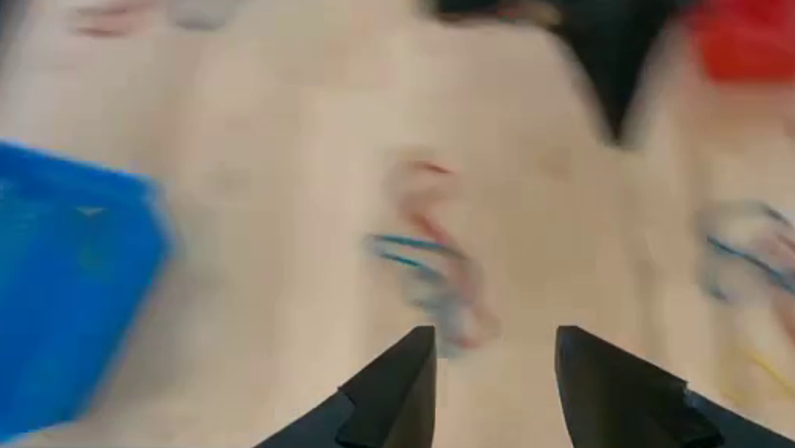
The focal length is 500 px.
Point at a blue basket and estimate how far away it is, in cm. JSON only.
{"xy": [62, 243], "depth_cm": 32.7}
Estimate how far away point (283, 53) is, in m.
0.397
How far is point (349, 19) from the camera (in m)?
0.413
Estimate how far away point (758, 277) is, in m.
0.347
